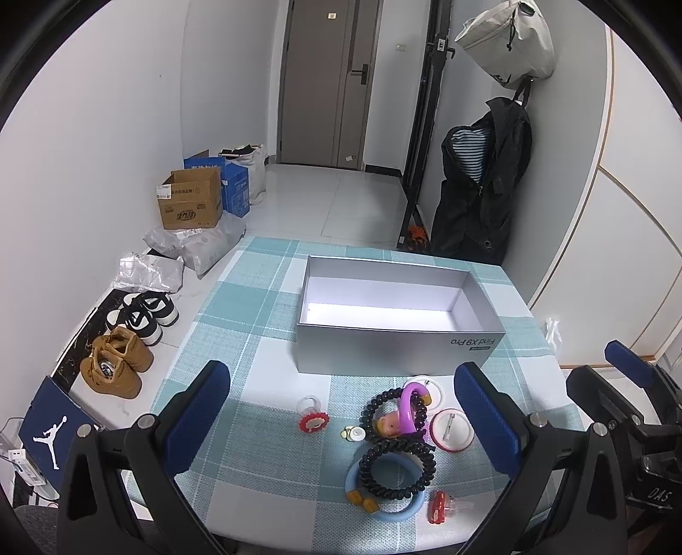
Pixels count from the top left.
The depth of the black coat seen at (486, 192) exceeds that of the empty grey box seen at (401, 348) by 280mm.
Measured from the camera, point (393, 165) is 2307mm away.
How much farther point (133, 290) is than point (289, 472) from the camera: 612mm.
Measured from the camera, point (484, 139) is 436mm away.
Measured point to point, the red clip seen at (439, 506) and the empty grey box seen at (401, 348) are 134mm apart.
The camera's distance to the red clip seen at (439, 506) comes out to 134mm.
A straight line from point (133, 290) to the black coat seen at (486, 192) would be 1156mm long.
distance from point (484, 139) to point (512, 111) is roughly 110mm
